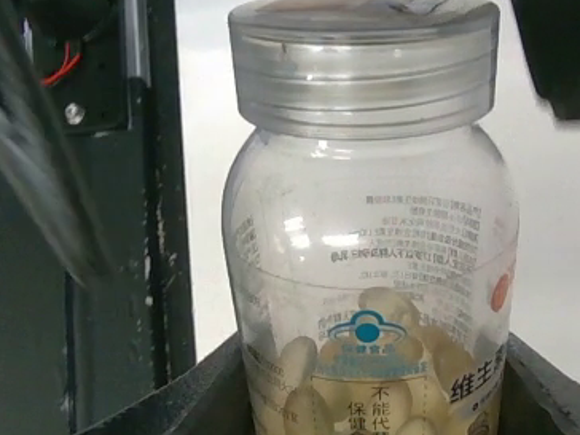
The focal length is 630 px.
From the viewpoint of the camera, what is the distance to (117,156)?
0.490m

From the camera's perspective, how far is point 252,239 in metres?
0.098

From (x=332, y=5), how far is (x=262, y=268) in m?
0.041

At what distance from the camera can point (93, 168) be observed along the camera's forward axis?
0.491m

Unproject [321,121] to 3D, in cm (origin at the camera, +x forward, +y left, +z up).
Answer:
(8.5, -0.4, 1.3)

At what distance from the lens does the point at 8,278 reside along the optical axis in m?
0.479

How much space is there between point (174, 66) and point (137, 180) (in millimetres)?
97

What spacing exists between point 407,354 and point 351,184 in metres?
0.029

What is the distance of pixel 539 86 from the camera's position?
0.400 ft

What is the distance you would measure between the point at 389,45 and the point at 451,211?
1.02 inches

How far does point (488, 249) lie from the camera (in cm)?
9.6

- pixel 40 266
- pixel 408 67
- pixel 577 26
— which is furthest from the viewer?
pixel 40 266

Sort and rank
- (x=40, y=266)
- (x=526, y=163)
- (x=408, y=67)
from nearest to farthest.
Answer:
(x=408, y=67) → (x=526, y=163) → (x=40, y=266)

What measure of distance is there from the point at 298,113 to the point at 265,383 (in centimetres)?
4.9

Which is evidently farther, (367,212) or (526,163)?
(526,163)

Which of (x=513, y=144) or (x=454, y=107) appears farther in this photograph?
(x=513, y=144)

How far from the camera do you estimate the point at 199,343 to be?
17.46 inches

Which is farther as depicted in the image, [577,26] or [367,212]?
[577,26]

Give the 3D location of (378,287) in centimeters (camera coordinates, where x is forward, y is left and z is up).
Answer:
(9.1, -1.3, -1.0)

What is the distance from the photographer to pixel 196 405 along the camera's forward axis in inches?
3.80

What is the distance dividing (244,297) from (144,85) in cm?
42.8

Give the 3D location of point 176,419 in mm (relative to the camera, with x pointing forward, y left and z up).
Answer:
(91, 16, -29)

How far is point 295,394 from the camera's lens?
10.3 cm
